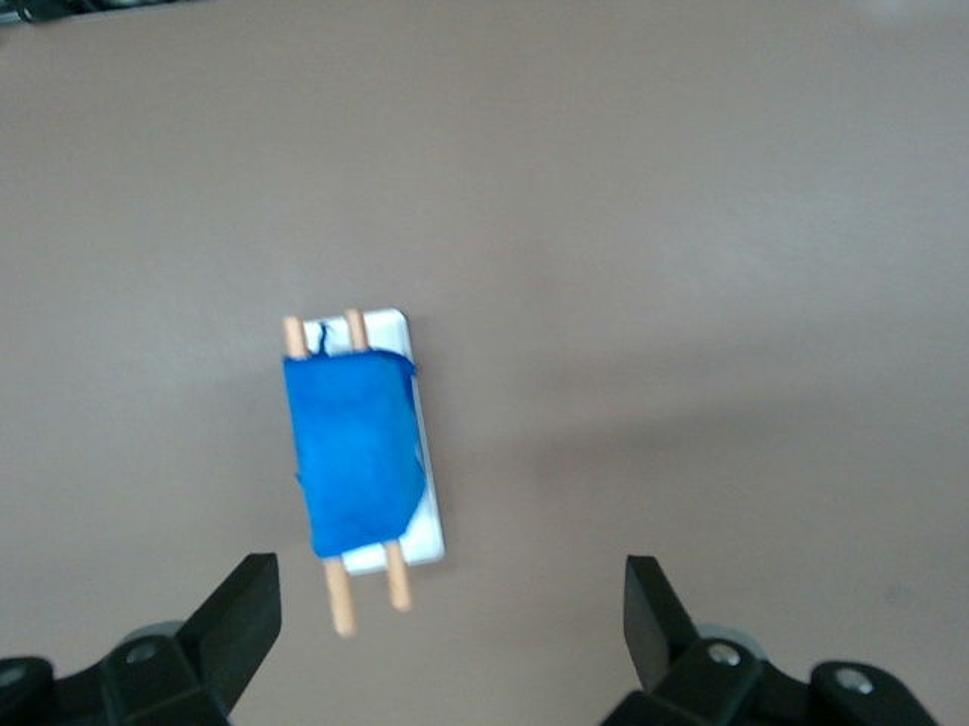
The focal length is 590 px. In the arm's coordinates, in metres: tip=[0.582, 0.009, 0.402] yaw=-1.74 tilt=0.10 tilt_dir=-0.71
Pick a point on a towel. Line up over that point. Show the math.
Towel: pixel (355, 451)
Where the gripper would land: (458, 433)
Gap right in the picture ~ -0.076 m
Gap up in the picture ~ 0.002 m
Picture right, in the arm's axes = (cos(yaw), sin(yaw)) = (cos(-1.74), sin(-1.74)) = (-0.168, -0.986)
Picture up, in the arm's axes = (-sin(yaw), cos(yaw)) = (0.986, -0.168)
Move = gap right * picture right + gap up * picture up = -0.076 * (-0.168, -0.986) + 0.002 * (0.986, -0.168) = (0.015, 0.075) m
Goal = tip + move = (0.582, 0.009) + (0.015, 0.075) = (0.597, 0.084) m
Distance to move = sqrt(0.015**2 + 0.075**2) = 0.076 m
Lined up before moving (within 0.02 m)? 0.076 >= 0.02, so no
